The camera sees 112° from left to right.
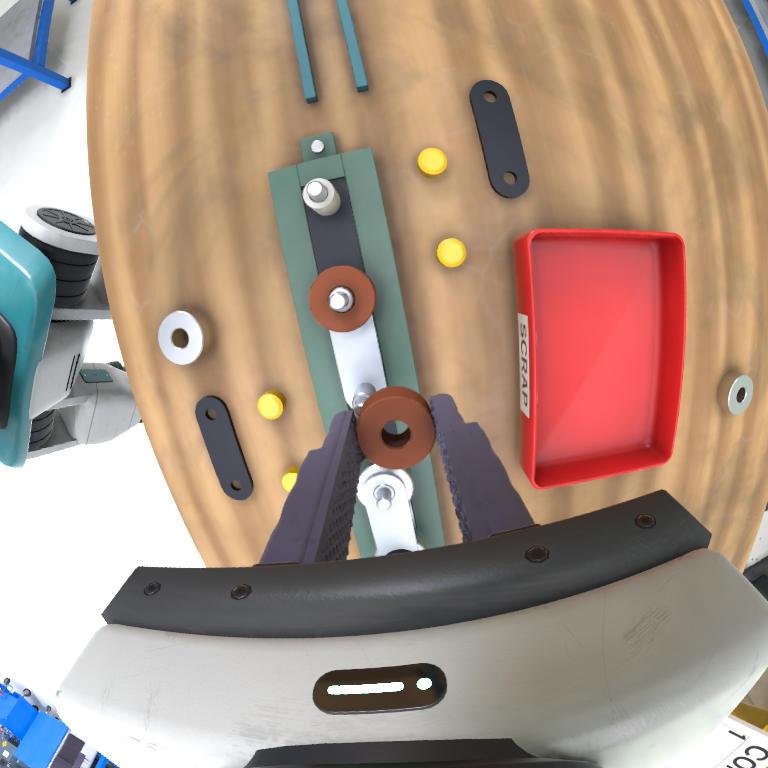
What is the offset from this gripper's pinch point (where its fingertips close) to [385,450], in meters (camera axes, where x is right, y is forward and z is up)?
(-0.005, -0.013, -0.012)

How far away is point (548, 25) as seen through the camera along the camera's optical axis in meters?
0.198

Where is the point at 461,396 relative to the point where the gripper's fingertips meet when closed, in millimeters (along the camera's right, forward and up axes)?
(50, 75, 12)

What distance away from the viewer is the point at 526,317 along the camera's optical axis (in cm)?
23.9

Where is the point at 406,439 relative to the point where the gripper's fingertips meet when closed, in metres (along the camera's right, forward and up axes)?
(0.005, -0.009, -0.007)

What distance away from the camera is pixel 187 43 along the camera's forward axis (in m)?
0.205

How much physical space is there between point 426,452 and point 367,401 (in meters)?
0.039

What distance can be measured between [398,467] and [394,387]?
0.134 feet

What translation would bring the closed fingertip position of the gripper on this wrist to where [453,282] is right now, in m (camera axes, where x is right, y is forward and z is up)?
(0.041, 0.053, 0.090)

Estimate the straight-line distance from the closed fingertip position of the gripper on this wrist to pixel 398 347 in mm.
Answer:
67

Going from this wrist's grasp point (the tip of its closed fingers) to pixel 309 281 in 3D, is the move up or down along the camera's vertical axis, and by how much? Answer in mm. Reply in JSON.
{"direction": "up", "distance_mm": 87}

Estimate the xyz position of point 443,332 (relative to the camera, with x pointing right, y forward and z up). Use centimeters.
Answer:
(4.1, 26.9, 3.6)

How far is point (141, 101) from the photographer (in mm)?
219

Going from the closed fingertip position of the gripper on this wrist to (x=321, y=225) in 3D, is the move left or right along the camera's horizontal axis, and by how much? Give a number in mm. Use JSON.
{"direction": "left", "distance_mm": 46}

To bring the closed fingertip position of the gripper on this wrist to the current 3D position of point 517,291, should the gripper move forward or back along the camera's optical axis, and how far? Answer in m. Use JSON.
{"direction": "forward", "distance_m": 0.045}

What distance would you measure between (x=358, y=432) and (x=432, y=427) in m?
0.036

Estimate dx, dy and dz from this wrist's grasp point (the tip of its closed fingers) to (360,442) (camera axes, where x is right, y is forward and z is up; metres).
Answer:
(-0.018, -0.014, -0.008)

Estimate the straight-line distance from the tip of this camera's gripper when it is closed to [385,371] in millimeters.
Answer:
62

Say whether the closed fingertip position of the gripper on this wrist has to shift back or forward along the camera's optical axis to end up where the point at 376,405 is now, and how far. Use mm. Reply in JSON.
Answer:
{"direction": "back", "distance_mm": 19}

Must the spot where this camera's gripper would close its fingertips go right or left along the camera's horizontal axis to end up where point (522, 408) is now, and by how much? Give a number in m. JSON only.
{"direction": "right", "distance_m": 0.093}
